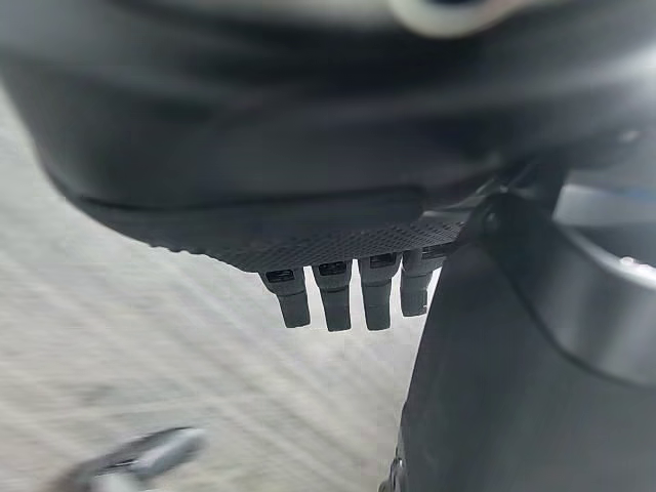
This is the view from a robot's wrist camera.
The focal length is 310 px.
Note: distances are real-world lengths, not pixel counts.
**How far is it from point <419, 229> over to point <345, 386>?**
about 874 mm

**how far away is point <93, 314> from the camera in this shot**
about 551 mm

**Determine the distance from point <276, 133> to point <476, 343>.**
about 53 mm

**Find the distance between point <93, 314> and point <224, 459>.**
about 412 mm

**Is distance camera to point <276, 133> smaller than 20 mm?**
no

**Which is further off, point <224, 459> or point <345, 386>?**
point <345, 386>

